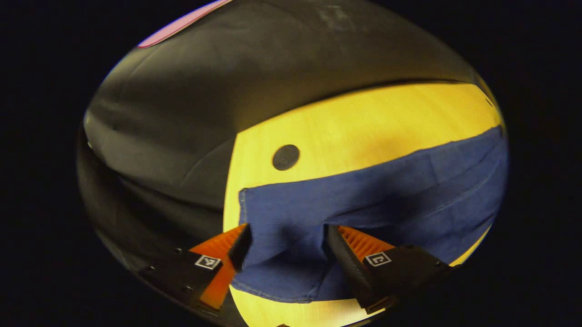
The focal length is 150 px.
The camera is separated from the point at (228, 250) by 7.8cm.
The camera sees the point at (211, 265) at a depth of 5.3cm.
